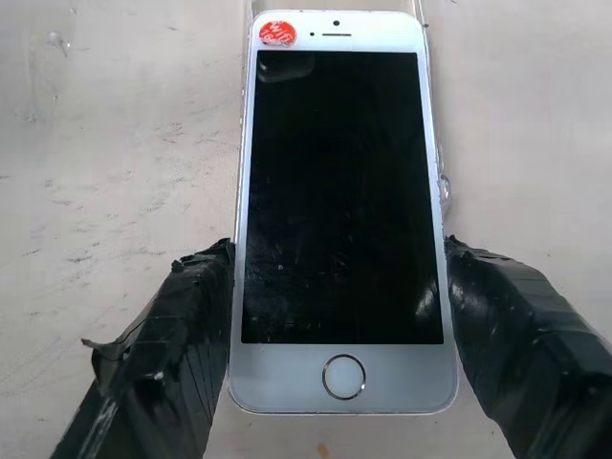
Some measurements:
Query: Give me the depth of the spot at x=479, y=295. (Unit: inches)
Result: 3.1
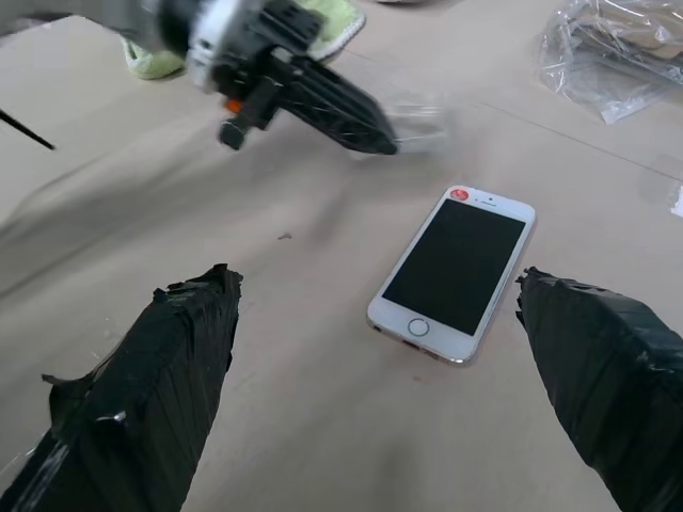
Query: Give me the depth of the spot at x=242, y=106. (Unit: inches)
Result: 8.8
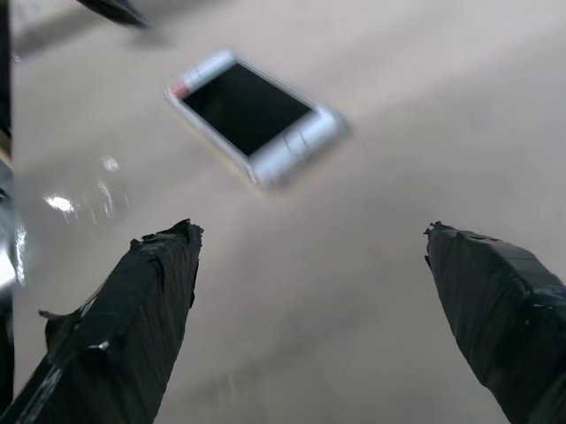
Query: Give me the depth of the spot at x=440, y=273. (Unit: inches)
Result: 3.7
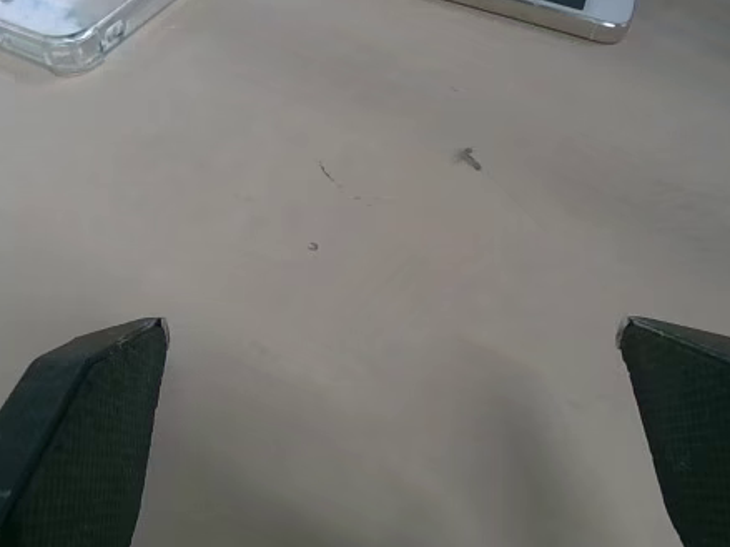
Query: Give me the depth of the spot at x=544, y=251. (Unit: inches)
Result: 6.0
